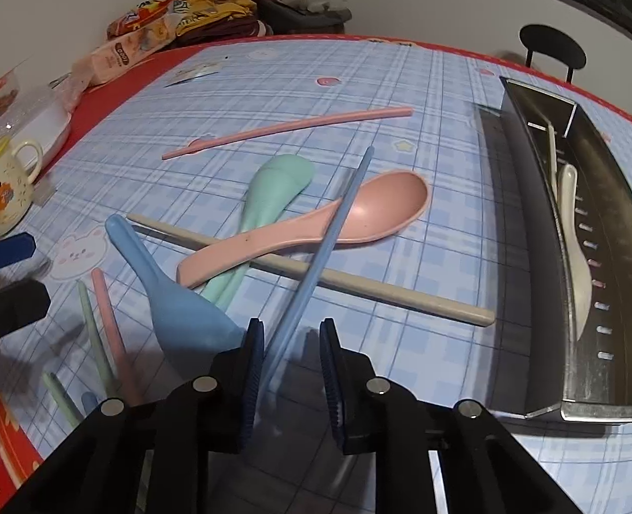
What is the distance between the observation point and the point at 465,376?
0.120 metres

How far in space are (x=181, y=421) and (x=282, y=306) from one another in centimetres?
9.3

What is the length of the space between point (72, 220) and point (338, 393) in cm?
26.6

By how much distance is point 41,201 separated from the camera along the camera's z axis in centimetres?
22.9

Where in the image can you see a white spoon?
[578,278]

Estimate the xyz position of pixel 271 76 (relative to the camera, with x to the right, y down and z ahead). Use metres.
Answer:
(-0.050, -0.219, 0.326)

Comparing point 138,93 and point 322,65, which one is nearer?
point 322,65

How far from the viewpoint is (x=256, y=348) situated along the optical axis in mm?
95

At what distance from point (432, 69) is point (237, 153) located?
271 millimetres

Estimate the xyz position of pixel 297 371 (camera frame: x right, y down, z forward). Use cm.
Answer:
(-0.8, 5.1, 13.0)

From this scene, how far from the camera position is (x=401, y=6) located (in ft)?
2.697

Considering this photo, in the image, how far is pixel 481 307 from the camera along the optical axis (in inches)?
5.44

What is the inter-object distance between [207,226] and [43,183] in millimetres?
248

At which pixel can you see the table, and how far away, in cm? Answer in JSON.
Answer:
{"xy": [392, 80], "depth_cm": 29.2}

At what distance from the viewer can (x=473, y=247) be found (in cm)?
16.0

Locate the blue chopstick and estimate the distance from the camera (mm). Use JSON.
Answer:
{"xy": [326, 248], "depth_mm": 148}

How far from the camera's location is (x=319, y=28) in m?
0.794

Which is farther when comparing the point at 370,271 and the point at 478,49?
the point at 478,49

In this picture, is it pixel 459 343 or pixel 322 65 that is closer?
pixel 459 343

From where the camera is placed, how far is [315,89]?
0.290m
